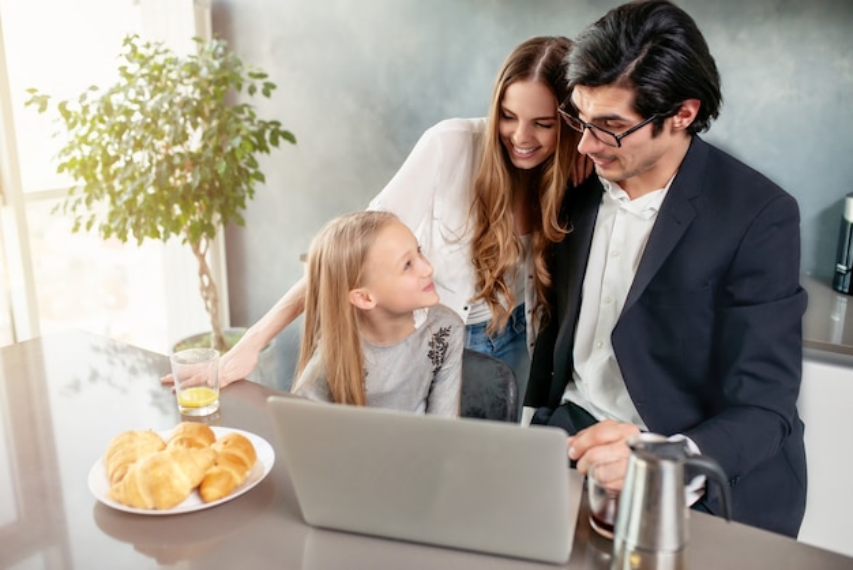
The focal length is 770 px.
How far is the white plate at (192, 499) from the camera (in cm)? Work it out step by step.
Edge pixels: (95, 498), (273, 449)
True span ≈ 26.1 cm
Span in the image = √((273 − 95)² + (498 − 449)²) = 185 px
Depth = focal length × true span ÷ span in the image = 770 × 26.1 ÷ 185 = 108.6 cm
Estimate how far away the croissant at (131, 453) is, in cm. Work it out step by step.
Edge pixels: (108, 480), (164, 440)
True span ≈ 9.7 cm
Span in the image = √((164 − 108)² + (480 − 440)²) = 69 px
Depth = focal length × true span ÷ span in the image = 770 × 9.7 ÷ 69 = 108.2 cm
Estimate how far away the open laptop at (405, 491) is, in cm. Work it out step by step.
Edge pixels: (281, 456), (580, 501)
True span ≈ 35.1 cm
Span in the image = √((580 − 281)² + (501 − 456)²) = 302 px
Depth = focal length × true span ÷ span in the image = 770 × 35.1 ÷ 302 = 89.5 cm
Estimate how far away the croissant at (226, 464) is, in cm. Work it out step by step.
Edge pixels: (233, 432), (212, 502)
True span ≈ 10.1 cm
Span in the image = √((233 − 212)² + (502 − 432)²) = 73 px
Depth = focal length × true span ÷ span in the image = 770 × 10.1 ÷ 73 = 106.5 cm
